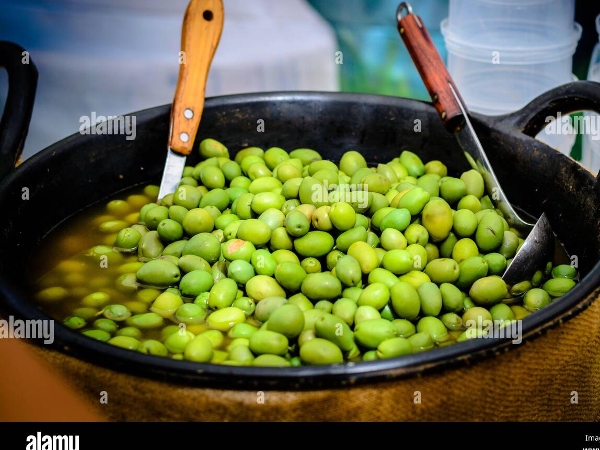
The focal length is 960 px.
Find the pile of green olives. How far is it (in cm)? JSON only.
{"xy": [305, 261], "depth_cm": 65.2}
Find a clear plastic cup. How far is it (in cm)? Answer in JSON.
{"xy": [503, 80], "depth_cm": 93.3}
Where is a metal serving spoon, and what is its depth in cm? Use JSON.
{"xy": [471, 145], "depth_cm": 71.6}
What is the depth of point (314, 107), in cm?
77.7
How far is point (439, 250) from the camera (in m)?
0.676
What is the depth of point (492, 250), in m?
0.659
